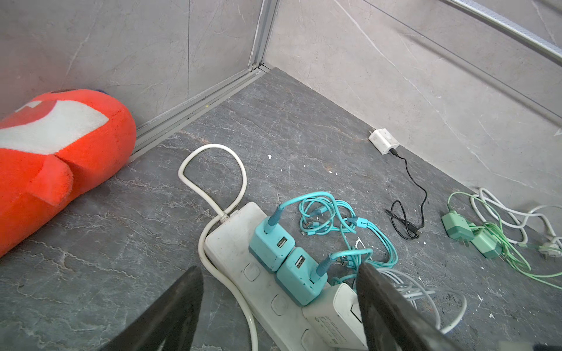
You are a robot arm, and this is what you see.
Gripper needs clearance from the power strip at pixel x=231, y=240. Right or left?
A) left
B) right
B

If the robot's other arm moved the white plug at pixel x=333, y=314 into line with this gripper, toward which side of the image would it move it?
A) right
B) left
B

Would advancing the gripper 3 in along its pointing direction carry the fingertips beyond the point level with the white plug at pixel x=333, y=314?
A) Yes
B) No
A

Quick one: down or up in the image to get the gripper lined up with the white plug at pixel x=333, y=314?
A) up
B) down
B

